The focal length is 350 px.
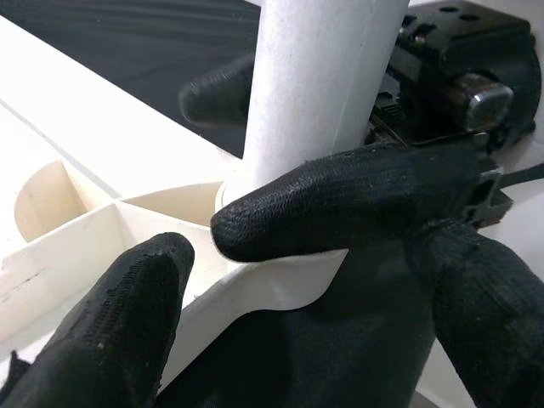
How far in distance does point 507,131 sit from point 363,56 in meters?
0.055

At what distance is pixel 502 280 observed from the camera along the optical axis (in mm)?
68

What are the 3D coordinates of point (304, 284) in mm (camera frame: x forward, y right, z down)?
(155, 14, 36)

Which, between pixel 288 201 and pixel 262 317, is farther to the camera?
pixel 262 317

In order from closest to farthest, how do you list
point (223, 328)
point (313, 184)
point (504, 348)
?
point (504, 348) < point (313, 184) < point (223, 328)

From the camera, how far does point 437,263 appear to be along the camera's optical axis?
0.081 m

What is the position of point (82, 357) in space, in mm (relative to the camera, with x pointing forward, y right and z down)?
(57, -32, 25)

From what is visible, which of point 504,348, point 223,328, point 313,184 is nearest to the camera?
point 504,348

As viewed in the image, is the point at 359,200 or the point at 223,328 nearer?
the point at 359,200

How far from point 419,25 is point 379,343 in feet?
0.436

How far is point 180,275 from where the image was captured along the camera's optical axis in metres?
0.086

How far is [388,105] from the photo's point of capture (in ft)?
0.401

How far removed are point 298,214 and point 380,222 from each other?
23 mm

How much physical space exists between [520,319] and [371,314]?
0.376 feet

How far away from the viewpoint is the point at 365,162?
0.292ft

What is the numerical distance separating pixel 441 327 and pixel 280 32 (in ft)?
0.262

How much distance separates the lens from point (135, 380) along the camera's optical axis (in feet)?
0.207

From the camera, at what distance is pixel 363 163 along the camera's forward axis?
0.089 meters

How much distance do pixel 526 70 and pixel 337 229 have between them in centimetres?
7.4

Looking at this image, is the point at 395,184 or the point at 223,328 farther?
the point at 223,328

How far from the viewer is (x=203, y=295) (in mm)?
127

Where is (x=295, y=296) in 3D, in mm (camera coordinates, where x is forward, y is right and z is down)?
(160, 10, 43)

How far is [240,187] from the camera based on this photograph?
0.122m
